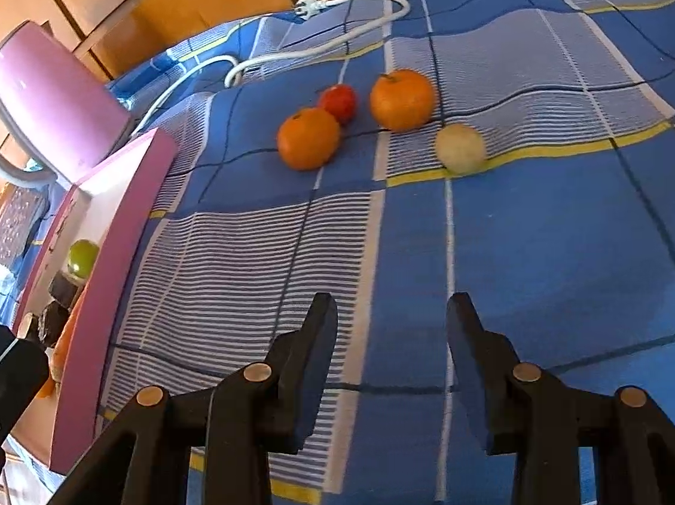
Q: Grasp planning: width of the pale round fruit?
A: approx. 25 millimetres
Q: Which of these is closer to the viewer: the red tomato or the pale round fruit?
A: the pale round fruit
Q: How far apart are the red tomato seen at column 338, row 103 and the pale round fruit seen at column 460, row 148 in real space, point to point?
A: approx. 99 millimetres
